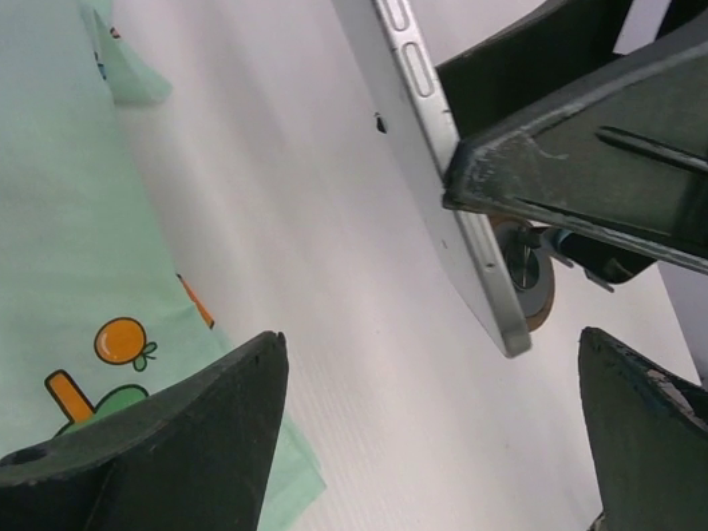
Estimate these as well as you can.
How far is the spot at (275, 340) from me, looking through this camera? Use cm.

14.2 cm

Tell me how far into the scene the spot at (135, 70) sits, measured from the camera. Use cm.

28.9 cm

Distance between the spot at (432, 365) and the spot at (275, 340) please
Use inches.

8.9 in

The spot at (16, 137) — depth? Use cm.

20.4 cm

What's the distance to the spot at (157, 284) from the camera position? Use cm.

25.4 cm

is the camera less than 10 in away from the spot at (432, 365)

no

